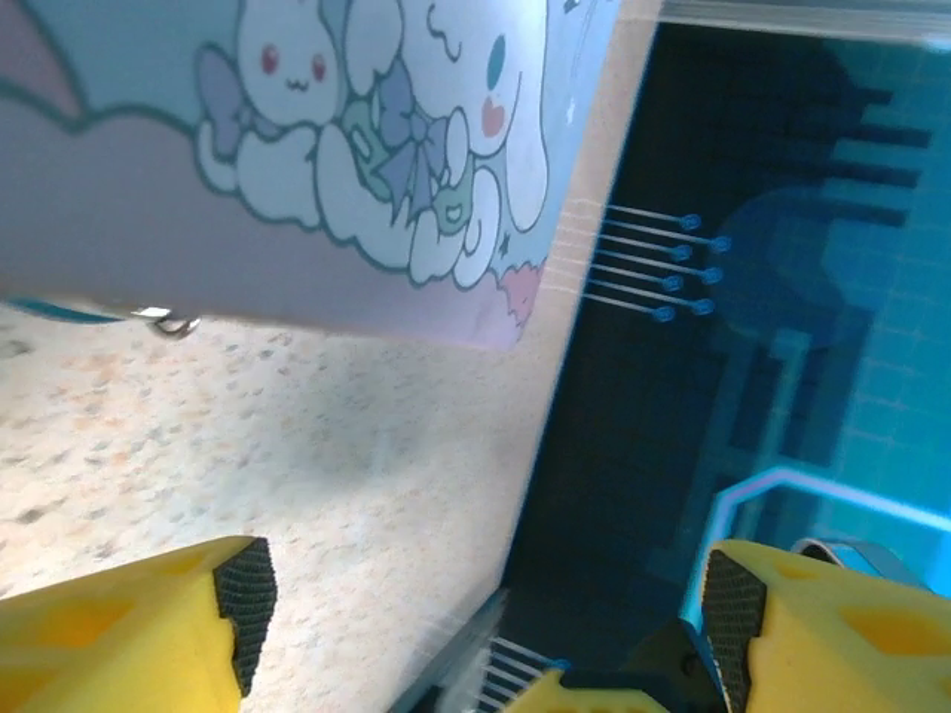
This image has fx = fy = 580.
Query: Compute the distance from the fingertips to the pale blue-lilac rectangular cartoon tin at <329, 164>. In metres, please. A rough figure will do. Answer in a sentence.
Result: Right now, the pale blue-lilac rectangular cartoon tin at <329, 164> is 0.07 meters from the gripper tips.
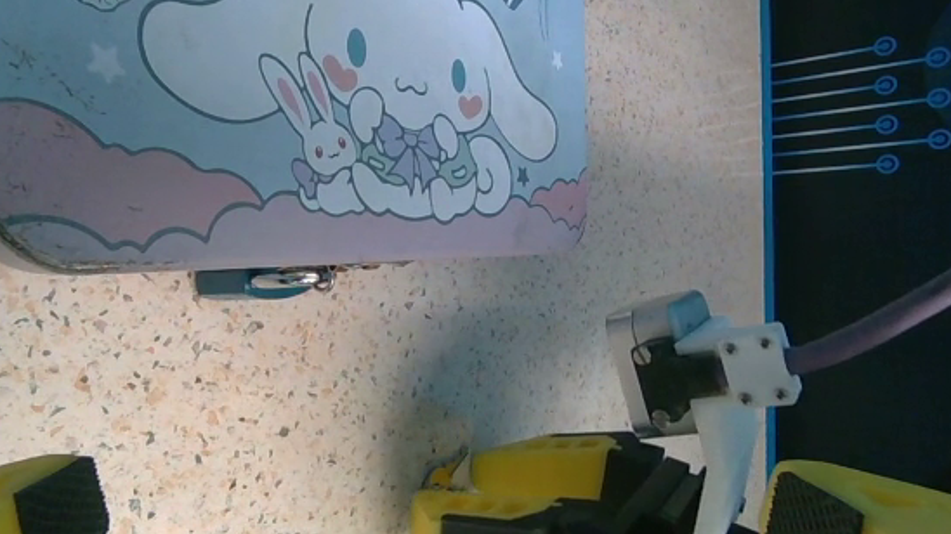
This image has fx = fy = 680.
Query: Compute the distance from the fingertips to the pale blue-lilac rectangular cartoon tin at <181, 47>. In metres, please. A rough figure will do. Answer in a sentence.
Result: Right now, the pale blue-lilac rectangular cartoon tin at <181, 47> is 0.08 meters from the gripper tips.
